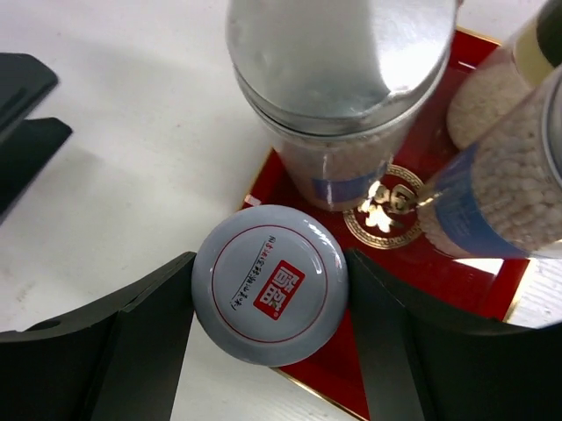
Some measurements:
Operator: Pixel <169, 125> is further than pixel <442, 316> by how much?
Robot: 18.2cm
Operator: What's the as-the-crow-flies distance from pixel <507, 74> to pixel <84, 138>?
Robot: 28.0cm
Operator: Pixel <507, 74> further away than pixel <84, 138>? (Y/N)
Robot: N
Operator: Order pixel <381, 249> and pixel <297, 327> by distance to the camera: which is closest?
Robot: pixel <297, 327>
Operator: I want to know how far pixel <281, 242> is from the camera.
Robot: 12.4cm
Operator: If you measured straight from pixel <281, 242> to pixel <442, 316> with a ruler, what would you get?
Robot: 6.2cm
